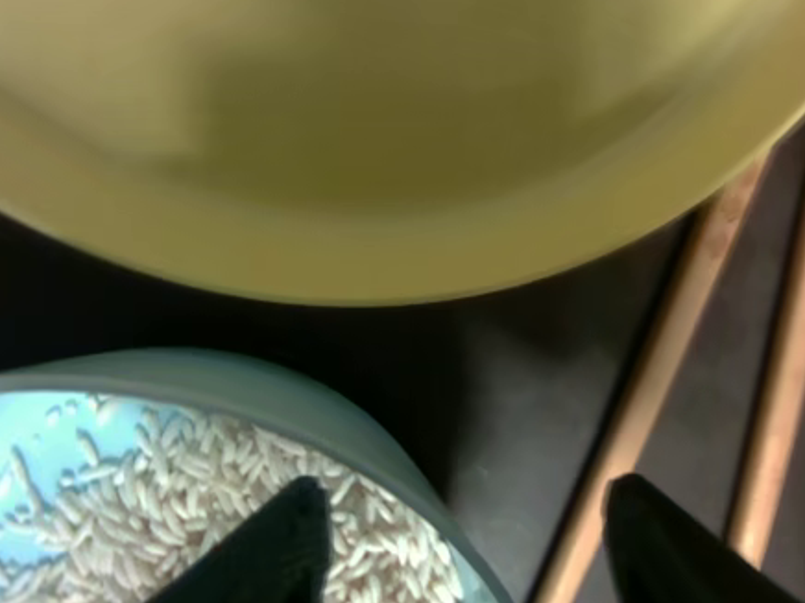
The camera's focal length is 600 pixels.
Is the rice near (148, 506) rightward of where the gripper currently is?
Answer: no
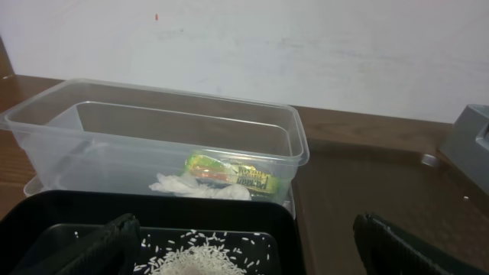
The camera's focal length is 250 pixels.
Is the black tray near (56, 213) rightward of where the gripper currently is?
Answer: no
